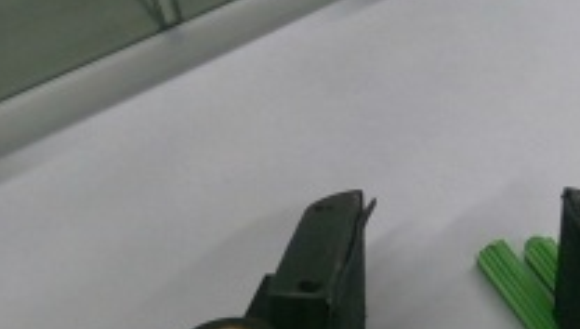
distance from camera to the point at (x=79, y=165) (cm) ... 13.0
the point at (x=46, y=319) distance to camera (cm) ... 11.2
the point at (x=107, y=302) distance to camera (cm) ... 11.3
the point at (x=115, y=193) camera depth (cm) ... 12.5
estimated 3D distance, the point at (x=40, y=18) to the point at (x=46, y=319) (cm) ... 5.6
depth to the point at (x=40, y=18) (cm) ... 12.5
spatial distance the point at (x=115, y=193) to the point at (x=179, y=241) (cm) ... 1.7
